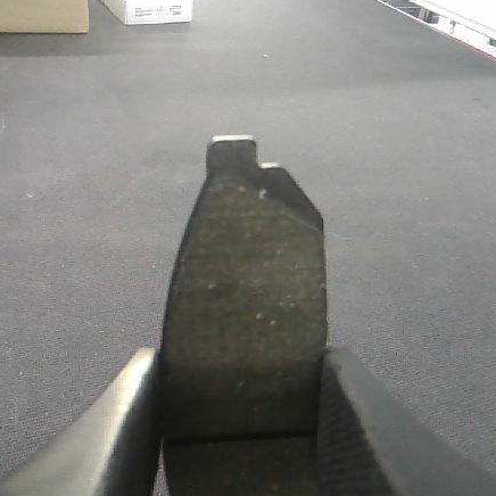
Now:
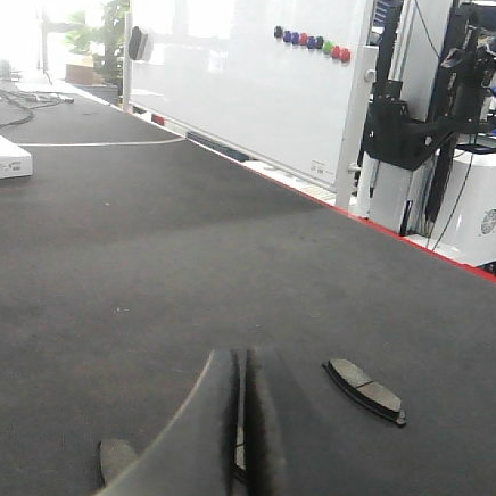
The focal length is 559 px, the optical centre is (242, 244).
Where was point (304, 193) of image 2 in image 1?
[491, 56]
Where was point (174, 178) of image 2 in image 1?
[340, 31]
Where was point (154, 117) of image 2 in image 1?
out of view
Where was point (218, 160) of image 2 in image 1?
[392, 14]
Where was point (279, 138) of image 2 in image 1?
out of view
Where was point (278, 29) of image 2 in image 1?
out of view
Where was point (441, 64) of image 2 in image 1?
out of view
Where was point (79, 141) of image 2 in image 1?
out of view
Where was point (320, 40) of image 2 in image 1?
out of view
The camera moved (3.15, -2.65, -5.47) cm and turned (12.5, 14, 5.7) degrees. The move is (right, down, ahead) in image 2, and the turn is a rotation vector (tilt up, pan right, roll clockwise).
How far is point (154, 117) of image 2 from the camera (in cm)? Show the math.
Match in image 1: out of view, so can't triangulate
Estimated depth: about 202.6 cm
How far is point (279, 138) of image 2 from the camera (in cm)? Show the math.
Match in image 1: out of view, so can't triangulate
Estimated depth: about 145.2 cm
